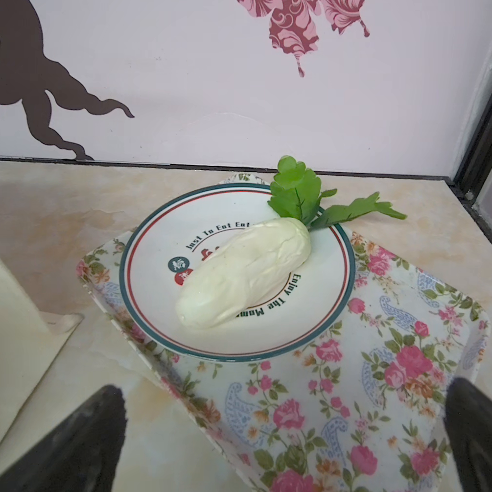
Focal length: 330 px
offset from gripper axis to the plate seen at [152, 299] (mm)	107 to the left, 85 down
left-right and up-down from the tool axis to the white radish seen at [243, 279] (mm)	33 to the left, 62 down
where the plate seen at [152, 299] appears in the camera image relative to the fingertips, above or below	above
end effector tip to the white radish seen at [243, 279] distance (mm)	154
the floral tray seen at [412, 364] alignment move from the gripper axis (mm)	97 to the right, 122 down
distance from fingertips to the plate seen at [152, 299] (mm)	197
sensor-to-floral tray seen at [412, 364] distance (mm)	254
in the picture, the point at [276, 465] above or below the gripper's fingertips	below
